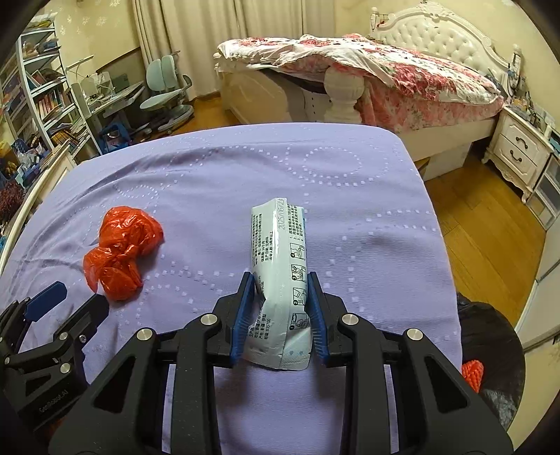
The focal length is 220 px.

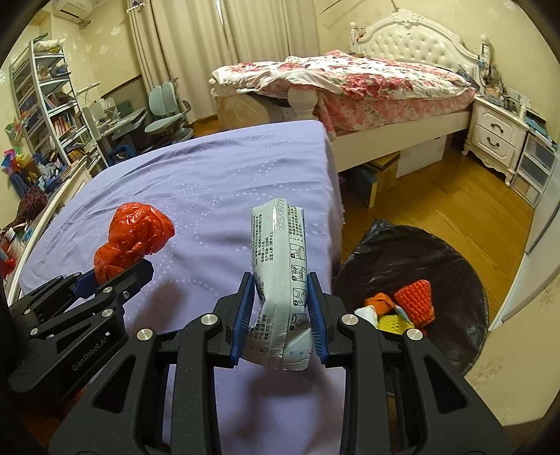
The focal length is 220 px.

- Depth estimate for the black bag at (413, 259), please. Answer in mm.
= 326
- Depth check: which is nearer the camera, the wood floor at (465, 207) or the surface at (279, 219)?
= surface at (279, 219)
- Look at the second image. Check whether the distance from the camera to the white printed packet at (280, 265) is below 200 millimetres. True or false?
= True.
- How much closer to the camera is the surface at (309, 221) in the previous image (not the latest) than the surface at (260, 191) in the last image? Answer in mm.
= 99
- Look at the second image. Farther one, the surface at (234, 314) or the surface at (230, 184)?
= surface at (230, 184)
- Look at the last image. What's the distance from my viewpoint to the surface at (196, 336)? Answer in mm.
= 66
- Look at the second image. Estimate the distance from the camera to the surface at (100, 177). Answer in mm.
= 502
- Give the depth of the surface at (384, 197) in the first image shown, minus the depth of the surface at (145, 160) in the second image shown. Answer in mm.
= -285
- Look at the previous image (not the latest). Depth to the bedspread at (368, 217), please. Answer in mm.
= 150
